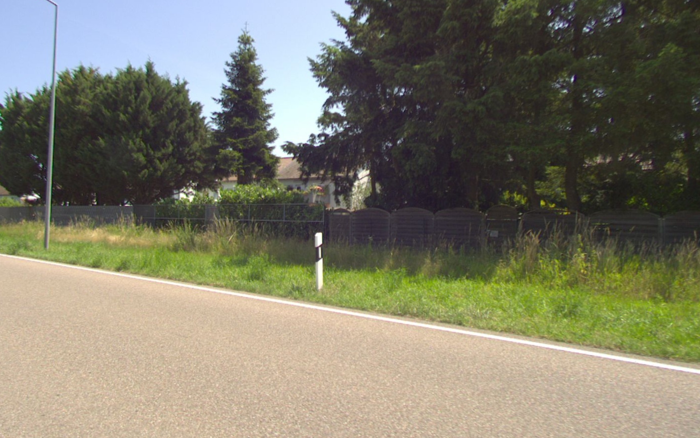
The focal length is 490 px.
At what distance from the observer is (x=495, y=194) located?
65.0 feet

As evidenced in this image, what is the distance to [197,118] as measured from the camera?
1225 inches

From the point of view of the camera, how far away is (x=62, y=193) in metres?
35.6

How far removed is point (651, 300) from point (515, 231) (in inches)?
335

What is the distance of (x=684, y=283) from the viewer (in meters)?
8.52

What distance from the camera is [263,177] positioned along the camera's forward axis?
30.1 metres

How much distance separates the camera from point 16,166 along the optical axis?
3262 cm

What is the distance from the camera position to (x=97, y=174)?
1094 inches

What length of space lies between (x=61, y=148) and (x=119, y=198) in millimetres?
4568

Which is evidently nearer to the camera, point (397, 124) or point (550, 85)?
point (550, 85)

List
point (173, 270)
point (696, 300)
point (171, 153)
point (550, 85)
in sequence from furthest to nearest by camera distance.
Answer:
1. point (171, 153)
2. point (550, 85)
3. point (173, 270)
4. point (696, 300)

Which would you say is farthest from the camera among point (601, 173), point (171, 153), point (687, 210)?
point (171, 153)

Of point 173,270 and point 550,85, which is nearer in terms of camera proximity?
point 173,270

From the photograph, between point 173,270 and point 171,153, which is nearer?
point 173,270

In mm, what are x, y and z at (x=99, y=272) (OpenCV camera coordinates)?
(-6036, 1264, 11430)

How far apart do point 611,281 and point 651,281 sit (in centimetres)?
58

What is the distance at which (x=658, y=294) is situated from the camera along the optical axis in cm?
867

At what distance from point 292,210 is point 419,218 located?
645cm

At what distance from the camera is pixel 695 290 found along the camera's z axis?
27.9 ft

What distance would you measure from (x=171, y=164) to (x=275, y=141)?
21.8 ft

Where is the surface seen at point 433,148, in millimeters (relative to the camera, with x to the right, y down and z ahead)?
(2434, -2035, 14927)

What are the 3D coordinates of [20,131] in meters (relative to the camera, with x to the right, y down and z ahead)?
(-23.88, -6.16, 33.45)

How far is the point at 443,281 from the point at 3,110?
129ft
